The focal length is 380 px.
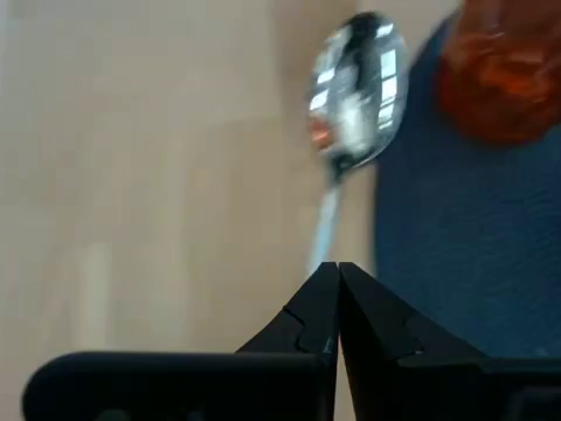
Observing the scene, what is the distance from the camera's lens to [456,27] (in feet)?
0.514

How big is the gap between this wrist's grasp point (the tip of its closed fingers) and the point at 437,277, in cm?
6.6

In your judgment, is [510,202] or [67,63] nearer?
[510,202]

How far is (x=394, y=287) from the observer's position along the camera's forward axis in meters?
0.153

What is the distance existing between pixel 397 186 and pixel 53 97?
17.5cm

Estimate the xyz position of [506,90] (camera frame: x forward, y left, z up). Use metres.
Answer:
(0.151, -0.094, 0.050)

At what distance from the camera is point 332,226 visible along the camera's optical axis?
6.44 inches

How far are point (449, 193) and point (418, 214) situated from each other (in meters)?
0.018

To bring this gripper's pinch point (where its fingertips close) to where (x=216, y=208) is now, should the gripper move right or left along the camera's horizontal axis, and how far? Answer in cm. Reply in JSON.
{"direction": "left", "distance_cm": 4.5}

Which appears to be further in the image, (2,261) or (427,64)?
(427,64)

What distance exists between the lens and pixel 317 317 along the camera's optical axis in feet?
0.229

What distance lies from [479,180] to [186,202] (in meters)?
0.133

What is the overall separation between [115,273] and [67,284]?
0.066ft

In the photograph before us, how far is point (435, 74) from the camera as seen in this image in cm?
18.3

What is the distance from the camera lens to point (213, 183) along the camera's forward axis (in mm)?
175

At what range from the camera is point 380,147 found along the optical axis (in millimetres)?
168

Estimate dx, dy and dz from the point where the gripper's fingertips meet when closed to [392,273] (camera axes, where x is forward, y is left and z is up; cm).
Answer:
(4.6, -3.0, -0.6)

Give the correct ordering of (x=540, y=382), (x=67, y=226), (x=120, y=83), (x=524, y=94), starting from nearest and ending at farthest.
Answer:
(x=540, y=382) < (x=524, y=94) < (x=67, y=226) < (x=120, y=83)

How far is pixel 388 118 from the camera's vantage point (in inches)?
6.41

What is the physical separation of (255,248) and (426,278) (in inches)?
2.86

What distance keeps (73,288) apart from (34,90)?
10.6cm

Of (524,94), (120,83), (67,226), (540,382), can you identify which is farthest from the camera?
(120,83)

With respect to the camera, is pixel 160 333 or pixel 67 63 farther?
pixel 67 63

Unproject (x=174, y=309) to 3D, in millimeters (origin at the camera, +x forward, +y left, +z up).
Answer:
(157, 43, -40)

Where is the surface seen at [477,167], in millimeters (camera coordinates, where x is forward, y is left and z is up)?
(168, -90, 20)

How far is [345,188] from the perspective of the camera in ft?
0.554

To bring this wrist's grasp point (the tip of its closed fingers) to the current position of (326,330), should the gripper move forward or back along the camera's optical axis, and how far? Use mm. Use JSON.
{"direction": "back", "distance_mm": 43}
